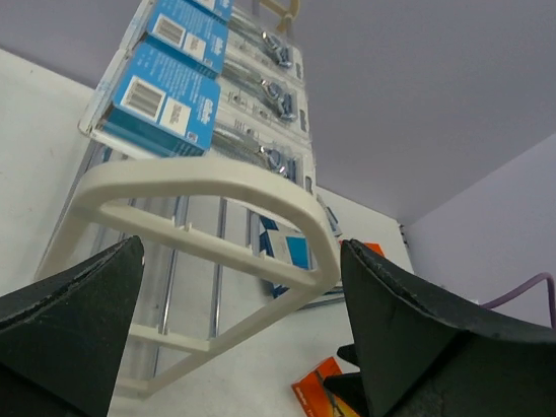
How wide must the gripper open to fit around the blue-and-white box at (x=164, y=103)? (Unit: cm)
6.8

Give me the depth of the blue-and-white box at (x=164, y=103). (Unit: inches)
10.6

